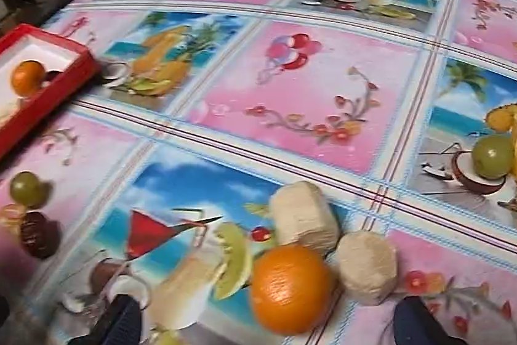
I'm trying to figure out which is smaller in real life, the orange at pixel (292, 284) or the green fruit at pixel (493, 150). Which is it?
Answer:
The green fruit.
If the robot picked up the orange at pixel (292, 284), which horizontal direction would it need to carry it to reach the green fruit at pixel (493, 150)?
Answer:
Right.
Take the green fruit at pixel (493, 150) as the reference point: in the frame, is the orange at pixel (292, 284) up or down from it?
Answer:
Down.
